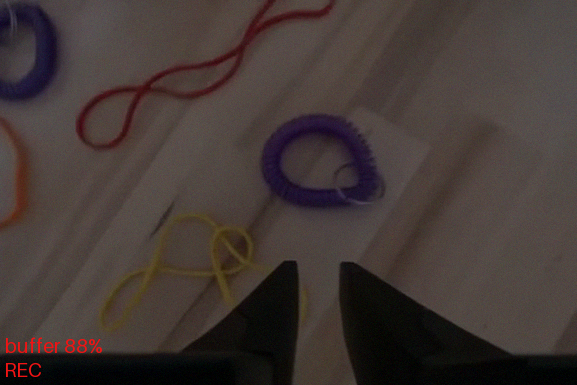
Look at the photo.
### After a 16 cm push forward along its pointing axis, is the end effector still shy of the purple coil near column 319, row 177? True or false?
False

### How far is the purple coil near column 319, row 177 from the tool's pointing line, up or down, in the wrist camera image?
1.0 cm up

